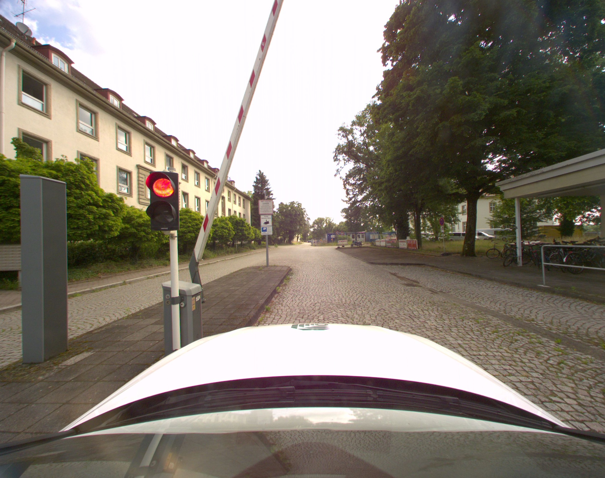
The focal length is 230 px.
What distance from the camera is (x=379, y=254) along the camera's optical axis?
71.6ft

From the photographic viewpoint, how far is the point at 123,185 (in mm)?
18963

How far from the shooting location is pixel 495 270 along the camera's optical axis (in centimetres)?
911

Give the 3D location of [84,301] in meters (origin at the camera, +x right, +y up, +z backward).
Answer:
(-6.75, -1.93, -6.88)

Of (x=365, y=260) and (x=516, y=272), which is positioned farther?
(x=365, y=260)

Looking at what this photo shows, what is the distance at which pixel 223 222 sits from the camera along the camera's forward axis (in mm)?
25942

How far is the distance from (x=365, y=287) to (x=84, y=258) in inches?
675

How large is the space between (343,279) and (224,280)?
450 cm

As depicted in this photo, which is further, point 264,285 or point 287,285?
point 287,285

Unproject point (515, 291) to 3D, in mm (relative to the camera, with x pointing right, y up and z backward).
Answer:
(5866, -1496, -6379)

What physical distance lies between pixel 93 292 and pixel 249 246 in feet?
110

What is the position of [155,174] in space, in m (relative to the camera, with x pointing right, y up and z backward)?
(-1.56, 0.65, -2.35)

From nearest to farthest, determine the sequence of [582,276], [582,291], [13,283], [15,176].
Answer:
[582,291]
[582,276]
[15,176]
[13,283]

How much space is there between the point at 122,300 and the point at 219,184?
610 cm

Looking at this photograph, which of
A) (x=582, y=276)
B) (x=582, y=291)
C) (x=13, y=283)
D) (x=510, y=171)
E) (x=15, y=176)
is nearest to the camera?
(x=582, y=291)

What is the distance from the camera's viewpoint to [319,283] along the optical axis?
8107 millimetres

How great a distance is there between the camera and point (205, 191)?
32.9 metres

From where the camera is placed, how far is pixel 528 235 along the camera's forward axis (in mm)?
31499

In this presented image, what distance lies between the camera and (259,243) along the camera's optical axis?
54.1 metres

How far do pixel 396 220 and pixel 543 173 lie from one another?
92.8 feet

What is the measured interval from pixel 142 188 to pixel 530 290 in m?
26.1

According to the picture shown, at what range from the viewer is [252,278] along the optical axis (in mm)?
8429

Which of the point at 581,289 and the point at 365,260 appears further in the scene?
the point at 365,260
